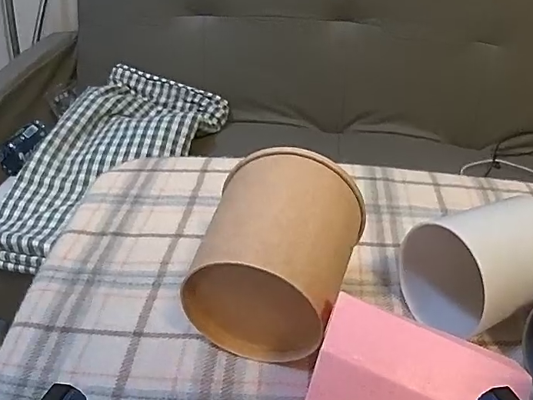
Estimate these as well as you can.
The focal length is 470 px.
**Question:** The length of the brown paper cup at (264, 279) is what (inches)?
**Answer:** 4.6

**Question:** Teleop here, how wide is the brown paper cup at (264, 279) so I can set the jaws (inches)?
**Answer:** 2.8

**Question:** Could you check which is nearer to the camera, the brown paper cup at (264, 279) or the plaid blanket at (141, 126)?
**Answer:** brown paper cup

**Question:** How far back from the lens is the white cup at (499, 258) (inches)?
**Answer:** 9.1

